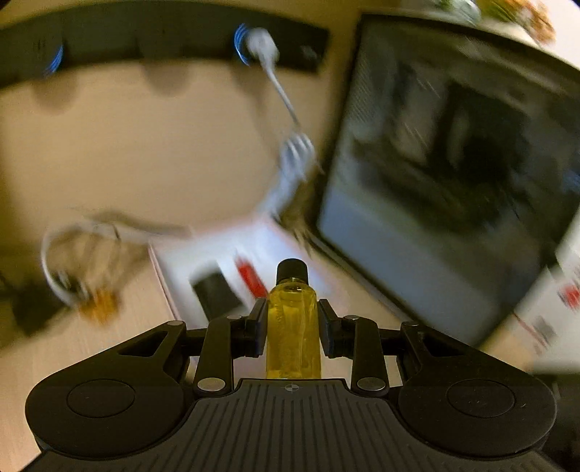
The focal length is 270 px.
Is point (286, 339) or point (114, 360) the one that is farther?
point (286, 339)

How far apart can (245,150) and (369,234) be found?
23.5cm

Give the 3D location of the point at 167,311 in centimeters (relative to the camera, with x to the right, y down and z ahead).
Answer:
(-16.9, 10.0, 33.5)

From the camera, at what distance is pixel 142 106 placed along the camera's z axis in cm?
28.2

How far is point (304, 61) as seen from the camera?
0.364m

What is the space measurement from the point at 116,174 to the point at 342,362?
1.277 ft

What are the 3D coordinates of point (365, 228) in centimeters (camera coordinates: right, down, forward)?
(11.5, -1.6, 41.0)

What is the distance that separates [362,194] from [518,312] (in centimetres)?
28.4

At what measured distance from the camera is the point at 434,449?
0.116 feet

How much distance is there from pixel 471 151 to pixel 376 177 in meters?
0.151

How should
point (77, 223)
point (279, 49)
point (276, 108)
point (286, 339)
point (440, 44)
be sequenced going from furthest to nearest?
point (276, 108) → point (279, 49) → point (77, 223) → point (440, 44) → point (286, 339)

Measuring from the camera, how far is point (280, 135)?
1.448 ft

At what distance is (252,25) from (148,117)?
0.605ft

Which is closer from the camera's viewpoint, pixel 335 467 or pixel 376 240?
pixel 335 467

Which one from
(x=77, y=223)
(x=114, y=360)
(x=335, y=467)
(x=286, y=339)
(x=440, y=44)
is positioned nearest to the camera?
(x=335, y=467)

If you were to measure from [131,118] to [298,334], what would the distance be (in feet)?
1.078

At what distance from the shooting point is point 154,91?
28.0 centimetres

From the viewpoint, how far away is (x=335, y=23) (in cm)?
34.7

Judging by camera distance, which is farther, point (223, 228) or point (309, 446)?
point (223, 228)

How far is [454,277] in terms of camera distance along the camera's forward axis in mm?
305

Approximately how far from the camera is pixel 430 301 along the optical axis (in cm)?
33.9

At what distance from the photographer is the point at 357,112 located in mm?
372

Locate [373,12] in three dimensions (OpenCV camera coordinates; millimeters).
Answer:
(121, -332, 284)
